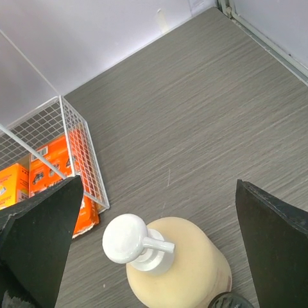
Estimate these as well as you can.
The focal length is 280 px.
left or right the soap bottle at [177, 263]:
right
